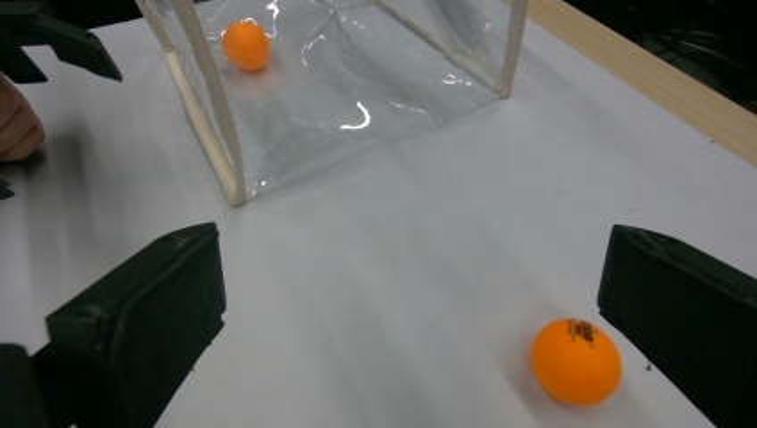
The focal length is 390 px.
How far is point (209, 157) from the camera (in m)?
0.282
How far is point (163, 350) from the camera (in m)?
0.063
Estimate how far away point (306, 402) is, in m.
0.195
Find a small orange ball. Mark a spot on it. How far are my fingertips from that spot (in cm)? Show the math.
Where the fingertips would meet: pixel (408, 236), depth ~ 11.2 cm
Small orange ball: pixel (575, 362), depth ~ 17.4 cm
Forward = object depth - fingertip depth = 17.4 - 11.2 = 6.2 cm
Right of the fingertips ~ 8.0 cm
Down from the fingertips ~ 6.1 cm
Straight-line distance = sqrt(forward**2 + right**2 + down**2) = sqrt(6.2**2 + 8.0**2 + 6.1**2) = 11.8 cm
